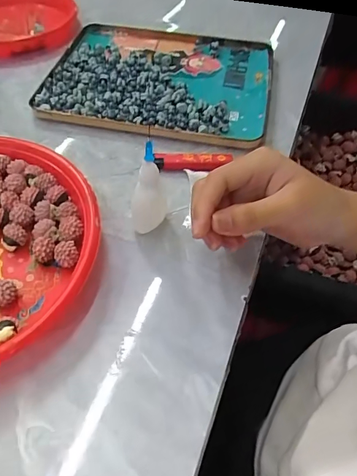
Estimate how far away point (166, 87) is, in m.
0.481
